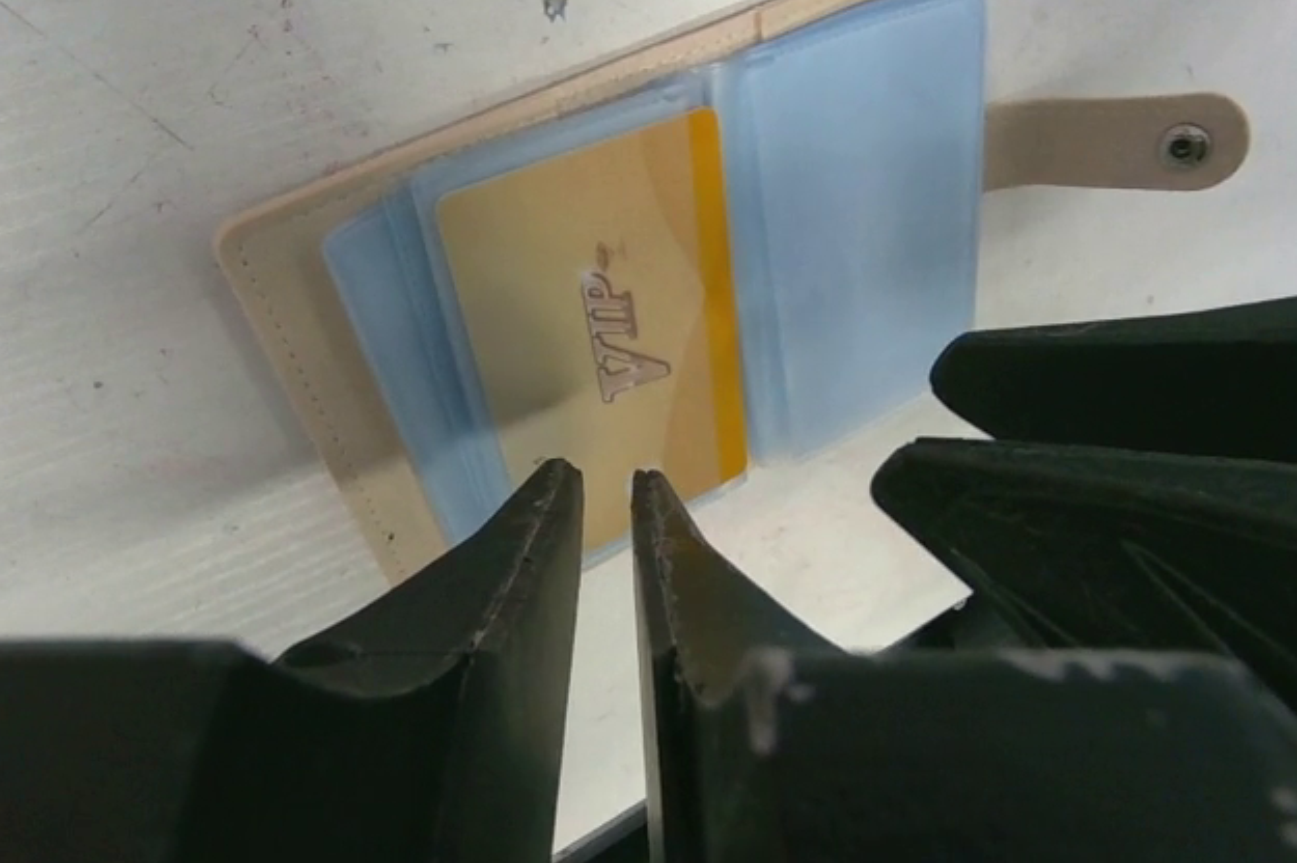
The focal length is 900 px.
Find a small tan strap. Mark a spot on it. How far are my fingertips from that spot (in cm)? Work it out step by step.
Where the fingertips would meet: pixel (603, 485), depth ≈ 14.9 cm
Small tan strap: pixel (1167, 144), depth ≈ 19.4 cm
Forward = object depth - fingertip depth = 19.4 - 14.9 = 4.5 cm
Right of the fingertips ≈ 12.2 cm
Down from the fingertips ≈ -6.9 cm
Distance = √(forward² + right² + down²) = √(4.5² + 12.2² + (-6.9)²) = 14.7 cm
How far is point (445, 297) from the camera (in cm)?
15.3
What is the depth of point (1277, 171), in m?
0.296
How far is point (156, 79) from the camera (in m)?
0.122
